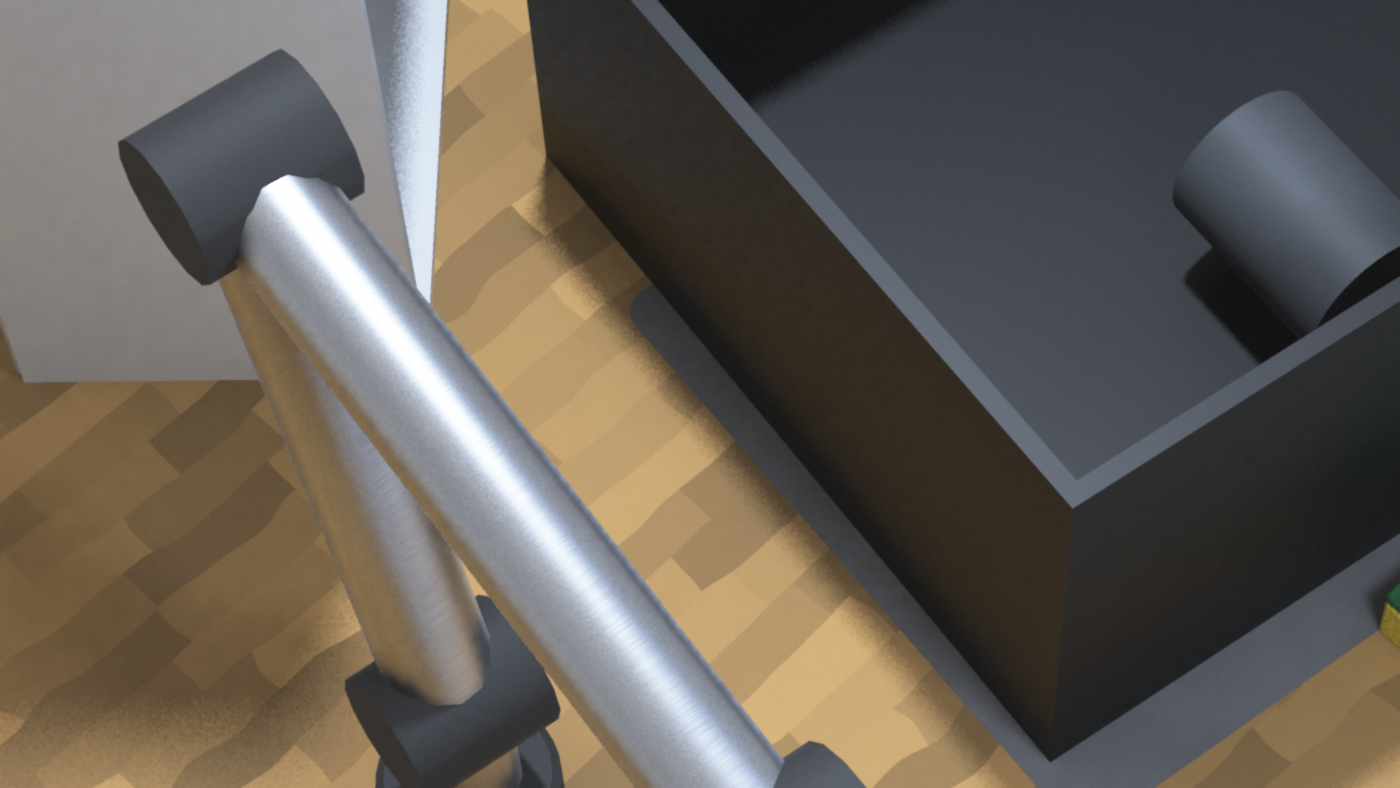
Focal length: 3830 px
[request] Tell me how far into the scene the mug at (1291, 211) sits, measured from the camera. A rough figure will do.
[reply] 1.7 m
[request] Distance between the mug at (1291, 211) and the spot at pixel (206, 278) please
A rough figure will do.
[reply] 0.6 m
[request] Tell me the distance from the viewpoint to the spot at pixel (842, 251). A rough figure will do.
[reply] 1.6 m
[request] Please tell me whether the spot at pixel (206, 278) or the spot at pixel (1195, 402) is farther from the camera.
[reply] the spot at pixel (1195, 402)
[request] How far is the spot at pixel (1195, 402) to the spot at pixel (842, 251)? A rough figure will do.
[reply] 0.3 m
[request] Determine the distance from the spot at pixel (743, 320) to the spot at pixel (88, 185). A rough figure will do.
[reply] 0.3 m
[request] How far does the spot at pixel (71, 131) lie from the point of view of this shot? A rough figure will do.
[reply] 1.6 m
